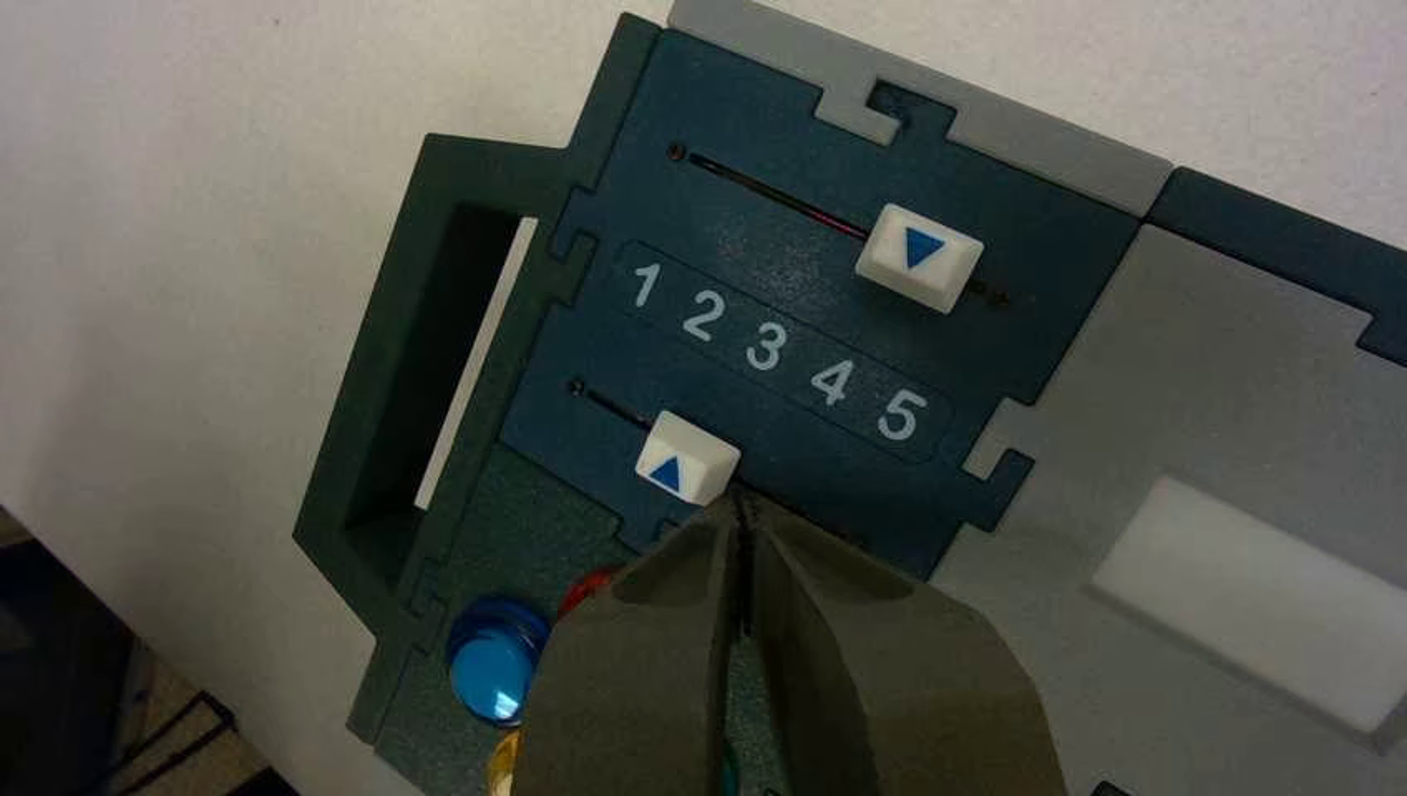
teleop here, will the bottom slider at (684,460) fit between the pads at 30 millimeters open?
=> Yes
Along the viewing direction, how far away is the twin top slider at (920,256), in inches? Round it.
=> 5 inches
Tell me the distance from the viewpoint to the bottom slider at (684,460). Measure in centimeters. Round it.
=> 14 centimeters
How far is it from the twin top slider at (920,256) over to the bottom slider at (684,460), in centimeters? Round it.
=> 6 centimeters
